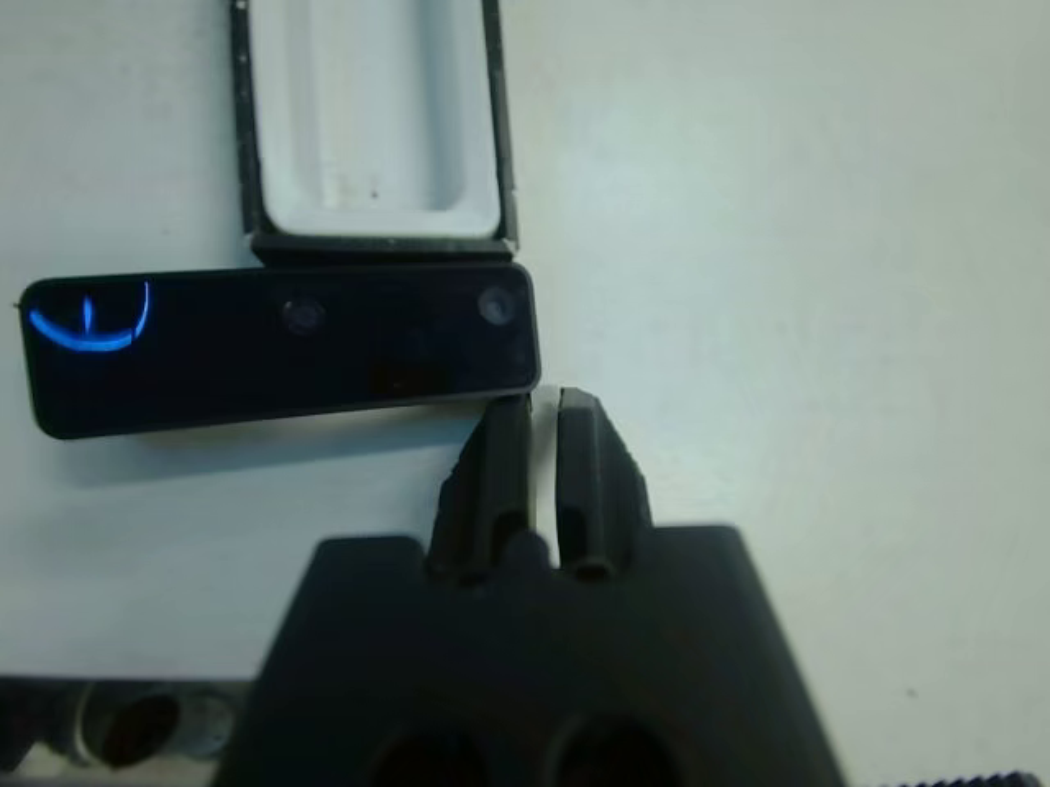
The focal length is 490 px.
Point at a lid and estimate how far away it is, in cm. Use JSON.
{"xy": [373, 138], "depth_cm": 10.6}
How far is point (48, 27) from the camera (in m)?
0.092
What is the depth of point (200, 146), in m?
0.100
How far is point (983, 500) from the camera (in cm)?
16.0
